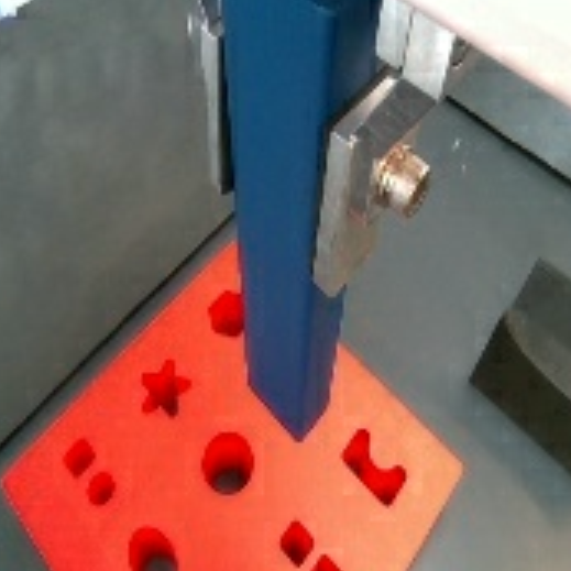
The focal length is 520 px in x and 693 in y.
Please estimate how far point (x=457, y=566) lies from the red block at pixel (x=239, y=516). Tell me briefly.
My estimate is 6.5in.
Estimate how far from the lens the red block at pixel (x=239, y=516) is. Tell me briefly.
Looks like 13.3in.
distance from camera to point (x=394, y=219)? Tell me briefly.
The camera is 21.1in from point (x=394, y=219).
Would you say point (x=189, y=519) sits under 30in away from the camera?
Yes.
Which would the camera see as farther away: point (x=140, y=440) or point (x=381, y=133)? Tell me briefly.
Probably point (x=140, y=440).
